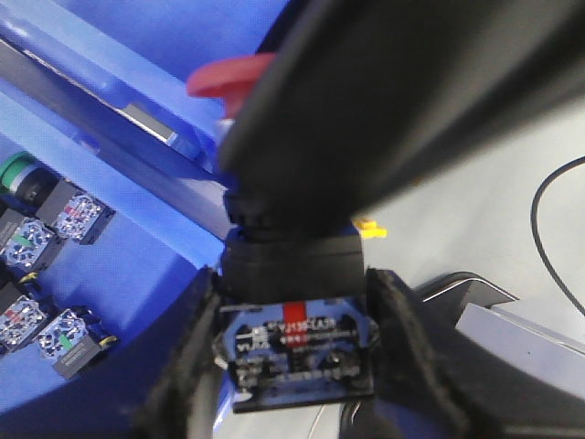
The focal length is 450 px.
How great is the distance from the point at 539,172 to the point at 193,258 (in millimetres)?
1199

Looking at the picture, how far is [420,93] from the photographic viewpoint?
65 millimetres

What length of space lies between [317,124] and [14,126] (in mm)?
185

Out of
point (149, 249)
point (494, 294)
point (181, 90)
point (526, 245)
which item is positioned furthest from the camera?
point (526, 245)

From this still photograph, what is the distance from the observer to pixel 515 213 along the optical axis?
115.5 cm

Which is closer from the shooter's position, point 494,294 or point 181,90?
point 181,90

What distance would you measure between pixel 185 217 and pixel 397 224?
1.01m

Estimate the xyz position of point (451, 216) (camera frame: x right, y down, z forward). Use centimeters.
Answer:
(40.7, 4.4, 116.1)

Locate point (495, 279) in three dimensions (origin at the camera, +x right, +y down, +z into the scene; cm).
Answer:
(49.9, 19.8, 111.2)

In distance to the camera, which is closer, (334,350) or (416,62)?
(416,62)

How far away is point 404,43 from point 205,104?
0.534 feet

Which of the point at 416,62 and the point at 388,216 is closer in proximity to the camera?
the point at 416,62

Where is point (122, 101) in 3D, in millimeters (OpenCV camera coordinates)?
(-95, -55, 252)

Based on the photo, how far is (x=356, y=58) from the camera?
6.5cm

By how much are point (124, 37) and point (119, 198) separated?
0.751 feet

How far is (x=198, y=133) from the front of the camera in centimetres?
23.4

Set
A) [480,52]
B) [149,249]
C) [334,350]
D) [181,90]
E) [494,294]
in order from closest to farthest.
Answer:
[480,52] → [334,350] → [181,90] → [149,249] → [494,294]

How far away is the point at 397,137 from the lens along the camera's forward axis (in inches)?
2.75

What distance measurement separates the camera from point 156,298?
1.148ft

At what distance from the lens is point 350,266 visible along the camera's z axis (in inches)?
4.21

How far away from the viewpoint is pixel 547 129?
1.21 metres

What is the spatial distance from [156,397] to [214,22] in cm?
37.7

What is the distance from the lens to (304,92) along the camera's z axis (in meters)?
0.07
